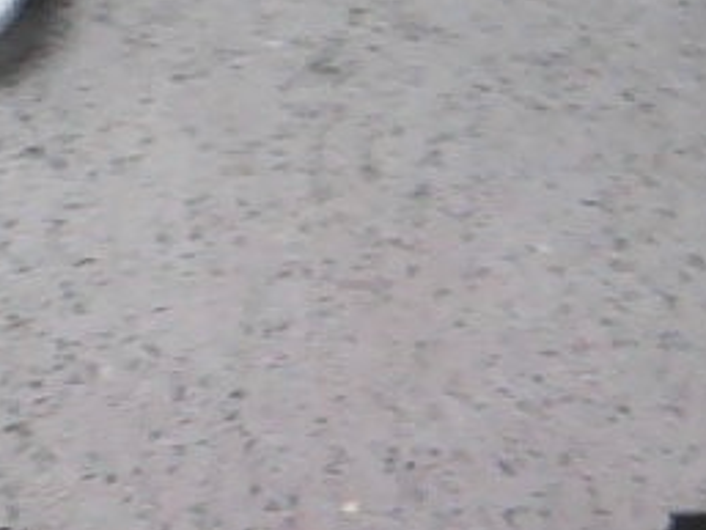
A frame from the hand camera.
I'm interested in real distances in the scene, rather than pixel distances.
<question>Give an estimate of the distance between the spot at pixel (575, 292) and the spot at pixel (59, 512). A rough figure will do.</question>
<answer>About 11 centimeters, straight-line.</answer>
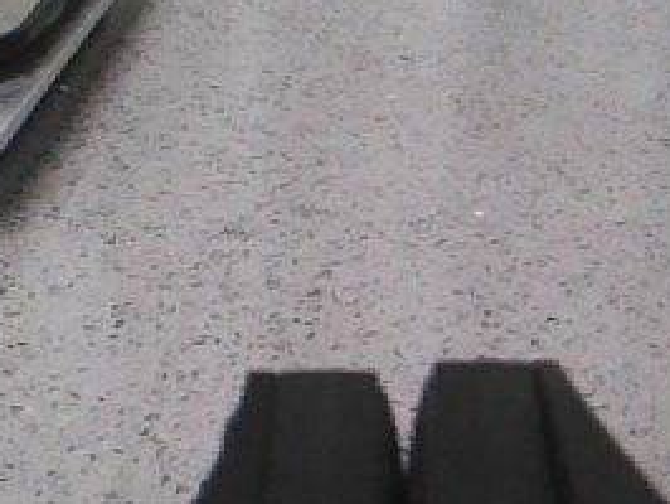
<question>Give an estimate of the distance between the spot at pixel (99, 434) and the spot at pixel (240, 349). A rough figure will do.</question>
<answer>About 4 centimeters, straight-line.</answer>
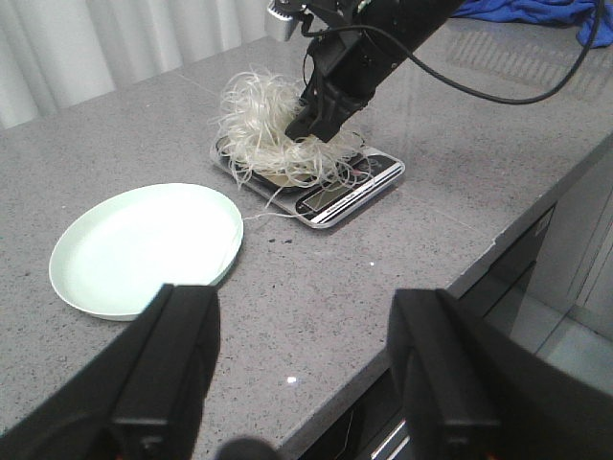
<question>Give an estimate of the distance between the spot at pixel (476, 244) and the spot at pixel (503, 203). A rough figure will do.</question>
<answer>About 8 centimeters, straight-line.</answer>
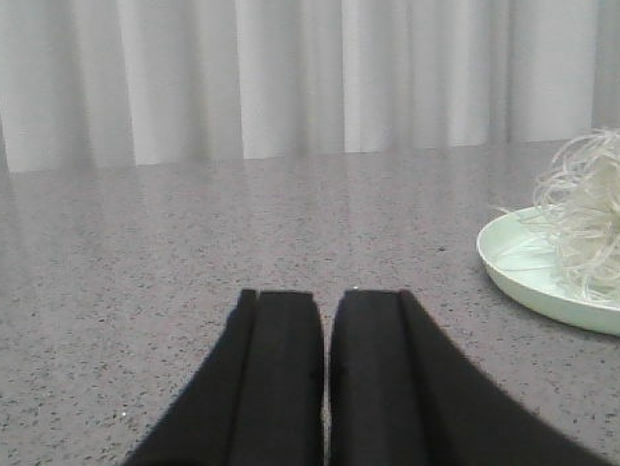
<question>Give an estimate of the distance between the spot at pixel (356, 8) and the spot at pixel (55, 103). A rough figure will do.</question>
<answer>About 38 centimeters, straight-line.</answer>
